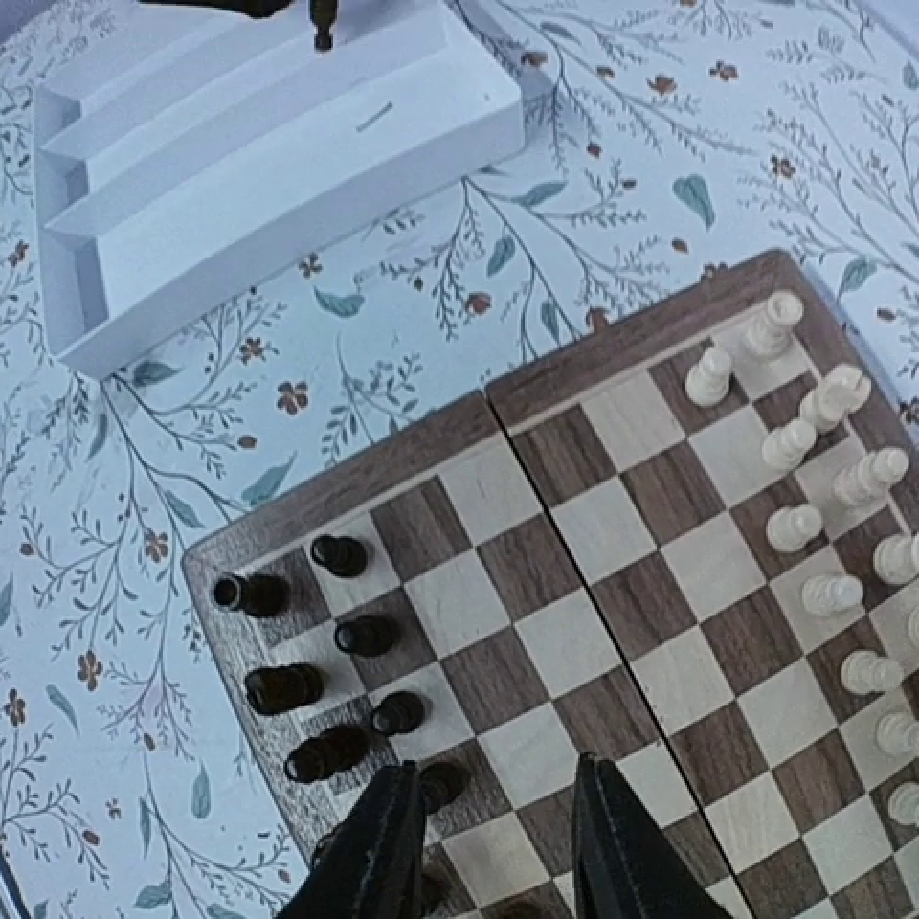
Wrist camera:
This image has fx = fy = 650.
Prompt: wrist cam says up or down from the gripper axis for the white tray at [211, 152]?
Response: Up.

Prompt: State the lateral offset of the white tray with respect to the gripper tips. I need it in centimetres.
Response: Left: 15.7 cm.

Prompt: Determine if the end effector, advanced 12 cm along its pointing direction, would still be short of the white tray.
Response: Yes.

Prompt: how far do I still have to push forward to be even with the dark pawn at [339, 554]
I need it in centimetres.
Response: 12.2 cm.

Prompt: To get my fingers lined up with the dark pawn at [339, 554], which way and how far do I move sideways, in centimetres?
Response: Left: 5.1 cm.

Prompt: How far are the fingers' ends from the board at [579, 573], in centimetres?
Response: 13.6 cm.

